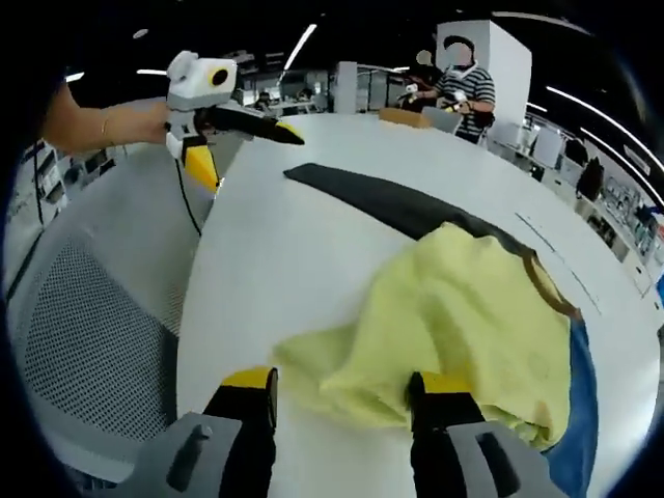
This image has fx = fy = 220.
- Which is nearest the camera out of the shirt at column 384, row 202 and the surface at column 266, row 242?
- the surface at column 266, row 242
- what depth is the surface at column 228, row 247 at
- 0.250 meters
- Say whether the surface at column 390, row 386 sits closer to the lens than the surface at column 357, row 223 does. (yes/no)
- yes
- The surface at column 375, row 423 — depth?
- 0.118 meters
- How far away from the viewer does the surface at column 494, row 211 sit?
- 0.342 meters
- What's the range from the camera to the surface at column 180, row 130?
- 0.140 meters
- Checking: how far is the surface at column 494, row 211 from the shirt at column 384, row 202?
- 0.233 meters
